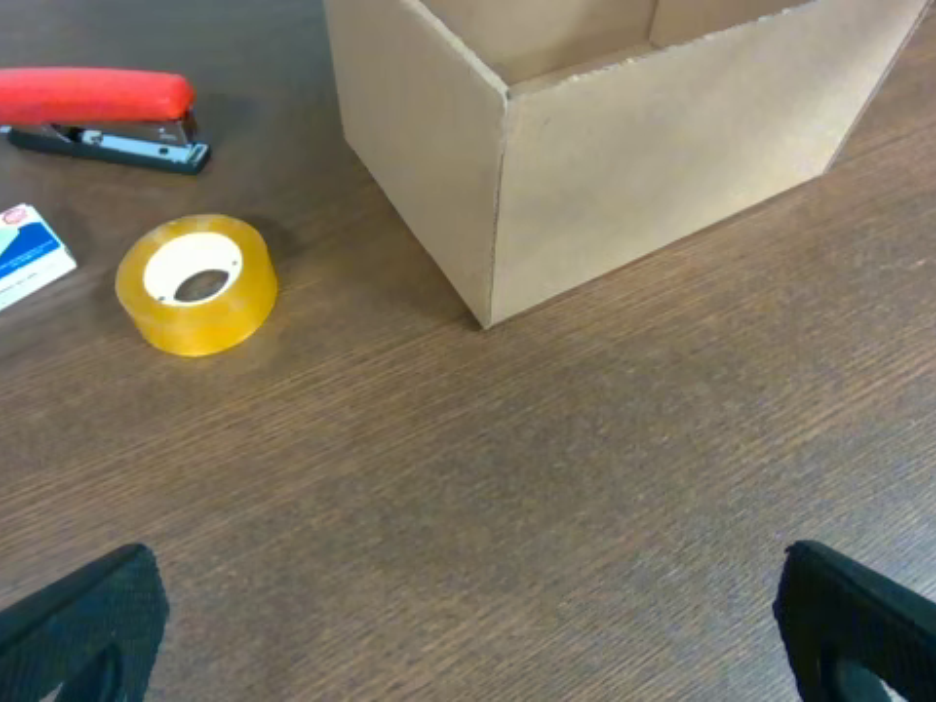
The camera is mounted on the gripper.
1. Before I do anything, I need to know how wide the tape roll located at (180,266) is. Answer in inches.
2.1 inches
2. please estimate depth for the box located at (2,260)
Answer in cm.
23.7 centimetres
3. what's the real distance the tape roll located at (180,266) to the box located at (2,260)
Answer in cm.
6.4 centimetres
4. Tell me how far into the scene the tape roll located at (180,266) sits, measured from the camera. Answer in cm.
24.7 centimetres
